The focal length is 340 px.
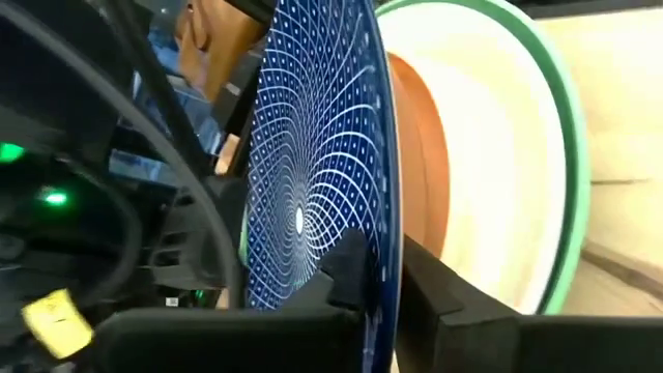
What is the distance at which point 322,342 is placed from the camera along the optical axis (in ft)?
0.114

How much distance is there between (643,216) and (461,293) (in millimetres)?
98

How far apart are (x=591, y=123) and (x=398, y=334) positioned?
0.121 metres

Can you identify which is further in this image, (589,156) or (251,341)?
(589,156)

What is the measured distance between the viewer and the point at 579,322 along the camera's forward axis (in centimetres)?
3.4

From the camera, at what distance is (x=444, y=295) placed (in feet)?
0.211

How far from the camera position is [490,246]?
0.148m

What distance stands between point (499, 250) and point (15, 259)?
221 mm

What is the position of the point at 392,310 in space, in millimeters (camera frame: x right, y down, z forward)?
(13, 26, 74)

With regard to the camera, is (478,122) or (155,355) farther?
(478,122)

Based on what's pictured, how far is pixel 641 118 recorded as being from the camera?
12.3cm

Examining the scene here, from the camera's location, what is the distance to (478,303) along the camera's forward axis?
6.2 cm

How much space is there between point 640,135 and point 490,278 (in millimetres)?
77

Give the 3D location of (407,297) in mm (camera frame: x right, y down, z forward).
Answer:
(16, 23, 71)

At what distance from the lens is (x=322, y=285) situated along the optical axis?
0.069 metres

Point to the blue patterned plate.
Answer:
(310, 155)

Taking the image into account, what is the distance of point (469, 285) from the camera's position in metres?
0.068

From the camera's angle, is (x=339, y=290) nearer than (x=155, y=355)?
No
